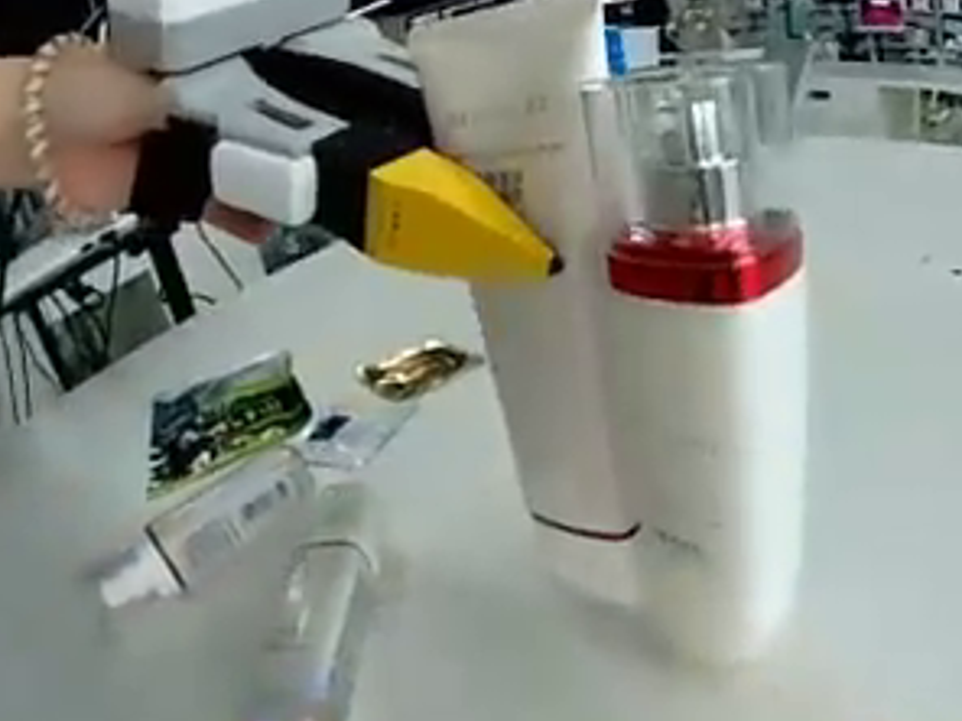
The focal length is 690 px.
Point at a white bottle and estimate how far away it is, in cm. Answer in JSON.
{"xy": [703, 271], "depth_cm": 13.1}
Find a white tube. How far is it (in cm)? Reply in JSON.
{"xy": [502, 69], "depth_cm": 14.7}
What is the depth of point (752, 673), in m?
0.19
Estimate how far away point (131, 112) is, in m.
0.17
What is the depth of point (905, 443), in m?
0.27
